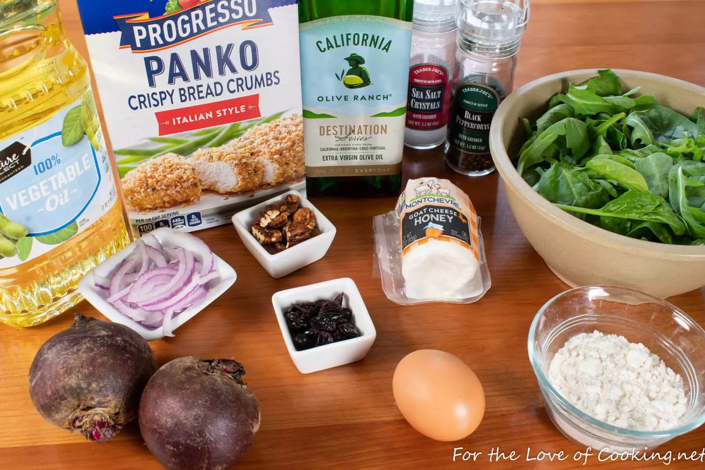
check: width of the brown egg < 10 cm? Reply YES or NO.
YES
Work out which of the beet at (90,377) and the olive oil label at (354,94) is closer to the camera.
the beet
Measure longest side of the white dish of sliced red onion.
9.4 cm
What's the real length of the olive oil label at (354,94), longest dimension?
11.0 cm
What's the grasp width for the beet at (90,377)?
7.0 cm
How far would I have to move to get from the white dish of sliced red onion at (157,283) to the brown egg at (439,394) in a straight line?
19.4 cm
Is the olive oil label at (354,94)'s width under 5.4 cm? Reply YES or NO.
NO
